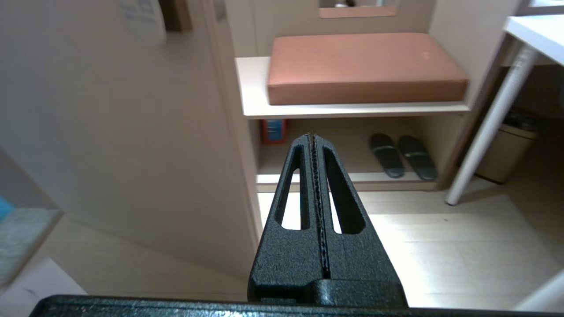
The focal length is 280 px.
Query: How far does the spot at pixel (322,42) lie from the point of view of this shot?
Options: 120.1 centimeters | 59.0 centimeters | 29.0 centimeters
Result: 120.1 centimeters
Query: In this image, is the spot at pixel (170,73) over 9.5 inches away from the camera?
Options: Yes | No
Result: Yes
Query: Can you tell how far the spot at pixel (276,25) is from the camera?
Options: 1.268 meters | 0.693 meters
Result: 1.268 meters
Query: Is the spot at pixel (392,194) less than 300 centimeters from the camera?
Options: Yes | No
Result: Yes
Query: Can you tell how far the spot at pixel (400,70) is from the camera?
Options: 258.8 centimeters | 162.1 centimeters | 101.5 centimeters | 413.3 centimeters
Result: 101.5 centimeters
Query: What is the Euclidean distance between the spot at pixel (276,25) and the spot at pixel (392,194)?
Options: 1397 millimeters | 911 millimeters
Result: 911 millimeters
